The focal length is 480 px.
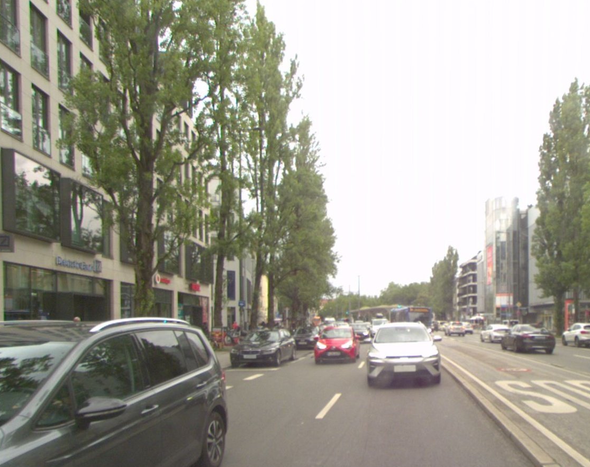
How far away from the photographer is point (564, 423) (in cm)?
615

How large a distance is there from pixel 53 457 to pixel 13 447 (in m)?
0.24

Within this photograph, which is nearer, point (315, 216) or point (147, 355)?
point (147, 355)

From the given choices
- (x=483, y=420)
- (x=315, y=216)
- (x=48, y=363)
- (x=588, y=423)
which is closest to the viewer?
(x=48, y=363)

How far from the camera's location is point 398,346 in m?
11.8

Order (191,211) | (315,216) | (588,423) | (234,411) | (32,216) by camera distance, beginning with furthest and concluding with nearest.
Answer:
(32,216), (315,216), (191,211), (234,411), (588,423)

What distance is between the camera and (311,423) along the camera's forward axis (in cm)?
788

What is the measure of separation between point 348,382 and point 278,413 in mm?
4468

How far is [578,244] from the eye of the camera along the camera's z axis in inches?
1568

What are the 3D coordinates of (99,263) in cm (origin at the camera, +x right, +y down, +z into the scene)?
(-975, 181, 2845)

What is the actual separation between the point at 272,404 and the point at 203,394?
5415mm

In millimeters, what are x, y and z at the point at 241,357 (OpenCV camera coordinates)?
(-1830, 4527, 18087)

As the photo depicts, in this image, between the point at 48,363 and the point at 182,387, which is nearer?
the point at 48,363

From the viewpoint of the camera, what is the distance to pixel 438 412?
26.4ft

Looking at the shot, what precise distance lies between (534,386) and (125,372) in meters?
9.12

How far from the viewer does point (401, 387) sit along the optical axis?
11190 mm

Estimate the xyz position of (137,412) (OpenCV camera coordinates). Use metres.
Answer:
(-1.19, 1.41, 3.96)

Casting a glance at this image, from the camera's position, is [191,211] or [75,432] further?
[191,211]

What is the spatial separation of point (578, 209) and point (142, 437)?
47.1 metres

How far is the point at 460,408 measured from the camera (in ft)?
26.7

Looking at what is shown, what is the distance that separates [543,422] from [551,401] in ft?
6.22

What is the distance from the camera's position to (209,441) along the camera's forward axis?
508 centimetres

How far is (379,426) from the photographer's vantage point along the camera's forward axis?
719 centimetres
